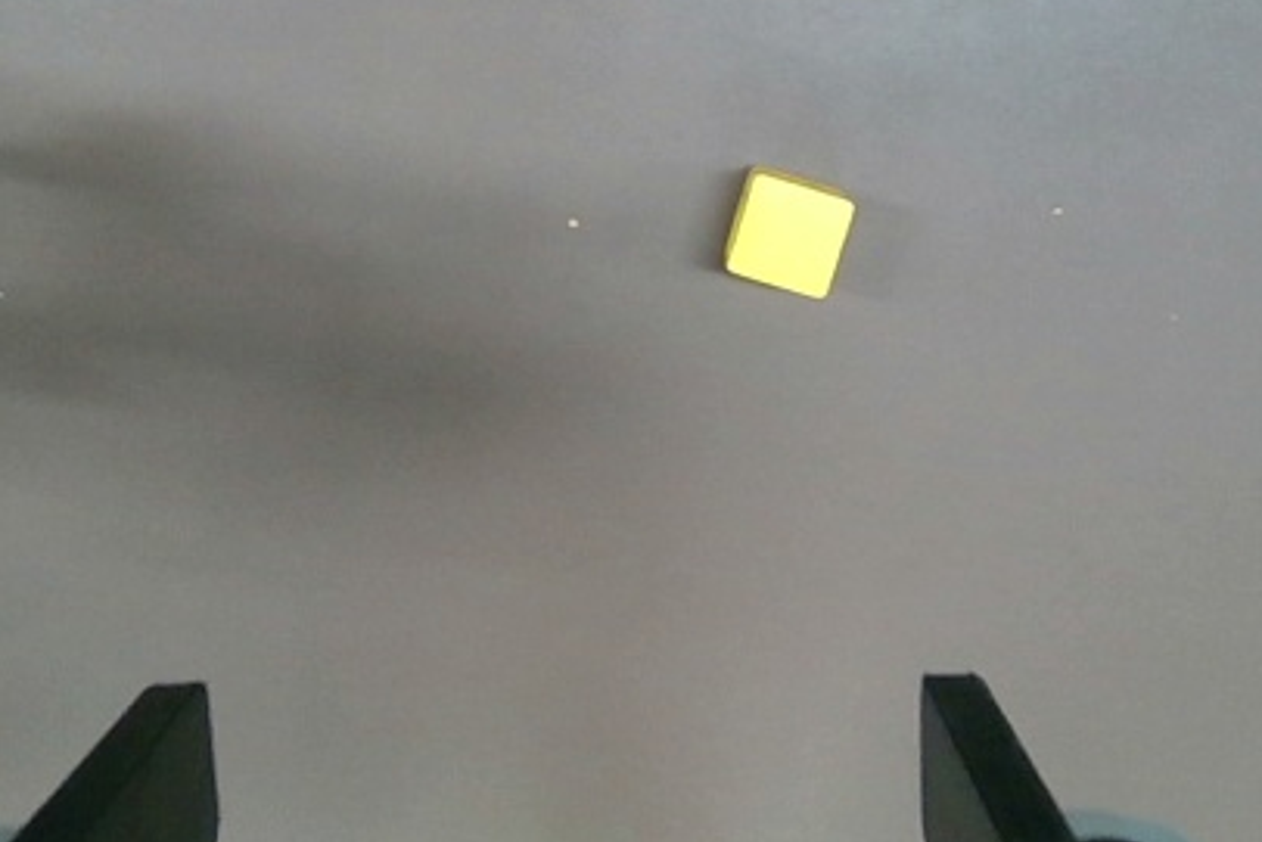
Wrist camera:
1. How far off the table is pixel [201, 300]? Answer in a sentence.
Its height is 0.000m.
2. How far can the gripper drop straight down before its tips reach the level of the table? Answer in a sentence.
The drop is 0.466m.
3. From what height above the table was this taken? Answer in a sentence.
It's 0.615m up.
